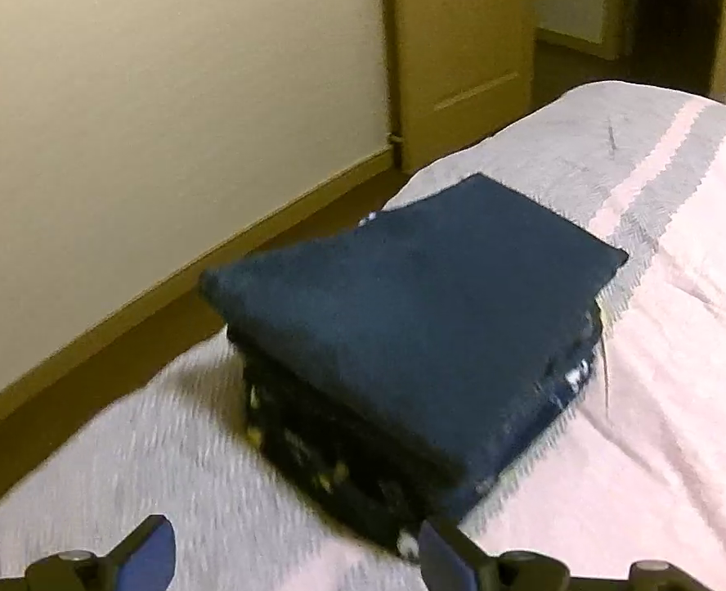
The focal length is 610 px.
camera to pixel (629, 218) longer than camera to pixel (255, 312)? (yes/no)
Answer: Yes
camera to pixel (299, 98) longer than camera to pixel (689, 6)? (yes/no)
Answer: No
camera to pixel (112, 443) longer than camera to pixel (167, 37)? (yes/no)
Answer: No
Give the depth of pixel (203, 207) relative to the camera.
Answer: 1.58 m
